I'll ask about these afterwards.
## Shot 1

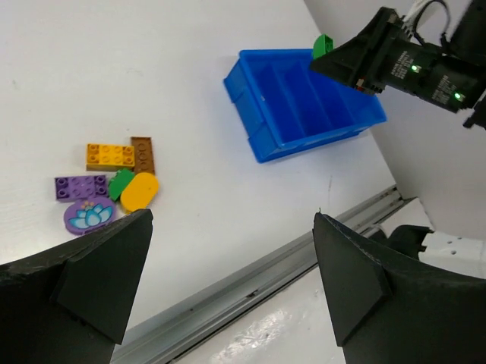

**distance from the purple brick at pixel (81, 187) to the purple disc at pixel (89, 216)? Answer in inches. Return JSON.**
{"result_in": 1.8}

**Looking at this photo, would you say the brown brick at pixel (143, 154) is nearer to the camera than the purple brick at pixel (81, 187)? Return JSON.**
{"result": false}

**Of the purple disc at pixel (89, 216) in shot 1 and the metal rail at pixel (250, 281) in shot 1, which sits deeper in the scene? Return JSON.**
{"result": "metal rail"}

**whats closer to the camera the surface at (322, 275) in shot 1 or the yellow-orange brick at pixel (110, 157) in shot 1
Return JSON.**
{"result": "surface at (322, 275) in shot 1"}

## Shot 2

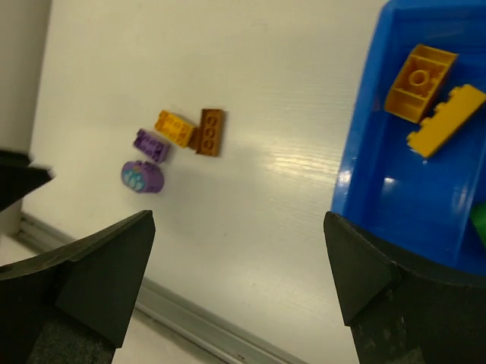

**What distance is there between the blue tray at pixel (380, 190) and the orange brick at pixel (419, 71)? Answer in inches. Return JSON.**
{"result_in": 4.5}

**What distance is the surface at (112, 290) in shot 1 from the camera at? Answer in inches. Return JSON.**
{"result_in": 4.2}

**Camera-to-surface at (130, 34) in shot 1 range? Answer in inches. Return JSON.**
{"result_in": 21.0}

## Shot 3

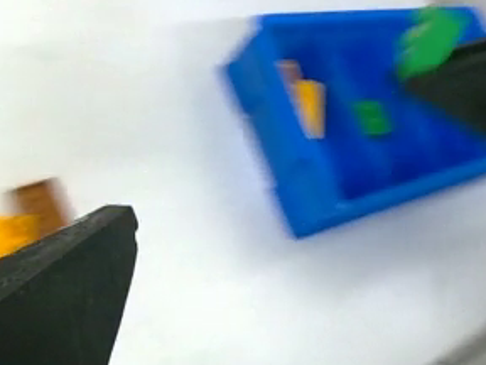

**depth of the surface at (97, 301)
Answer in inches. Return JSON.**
{"result_in": 5.3}

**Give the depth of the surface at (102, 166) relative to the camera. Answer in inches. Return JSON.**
{"result_in": 22.2}

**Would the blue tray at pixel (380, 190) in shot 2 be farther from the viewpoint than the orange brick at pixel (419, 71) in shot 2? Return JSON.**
{"result": true}

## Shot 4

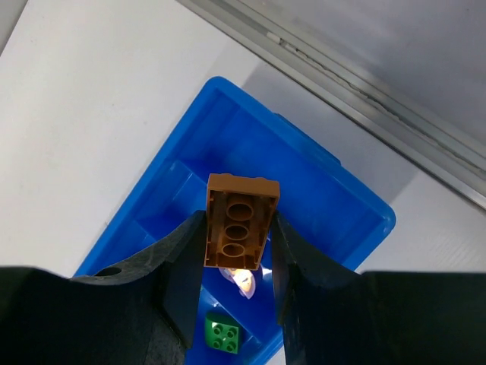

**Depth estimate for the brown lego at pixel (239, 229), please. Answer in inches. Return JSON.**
{"result_in": 6.1}

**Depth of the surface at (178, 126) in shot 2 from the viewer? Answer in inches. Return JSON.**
{"result_in": 15.8}

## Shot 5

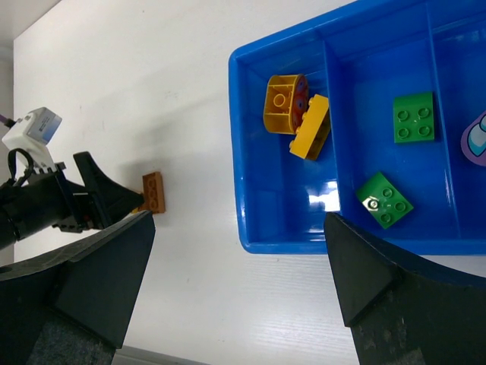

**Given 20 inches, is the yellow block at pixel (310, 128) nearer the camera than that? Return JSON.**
{"result": true}

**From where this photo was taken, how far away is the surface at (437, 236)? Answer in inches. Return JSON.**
{"result_in": 8.4}

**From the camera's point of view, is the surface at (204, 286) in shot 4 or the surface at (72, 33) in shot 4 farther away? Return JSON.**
{"result": "surface at (72, 33) in shot 4"}

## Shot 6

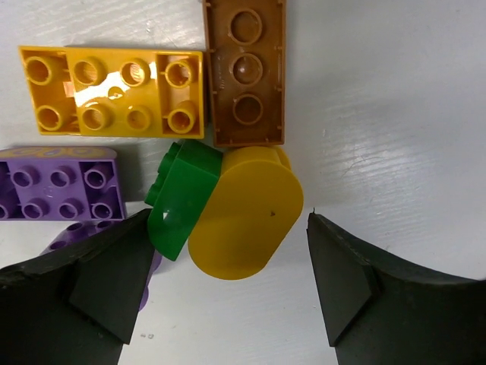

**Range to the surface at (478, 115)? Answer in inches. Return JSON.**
{"result_in": 5.6}

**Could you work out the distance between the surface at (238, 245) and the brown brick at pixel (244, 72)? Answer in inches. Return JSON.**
{"result_in": 2.9}

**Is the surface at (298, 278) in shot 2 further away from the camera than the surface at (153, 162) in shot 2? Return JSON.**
{"result": false}

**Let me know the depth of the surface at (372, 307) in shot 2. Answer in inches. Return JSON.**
{"result_in": 3.6}

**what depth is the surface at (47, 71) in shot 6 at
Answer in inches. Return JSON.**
{"result_in": 4.2}

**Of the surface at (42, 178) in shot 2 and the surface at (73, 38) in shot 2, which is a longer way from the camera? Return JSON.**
{"result": "surface at (73, 38) in shot 2"}

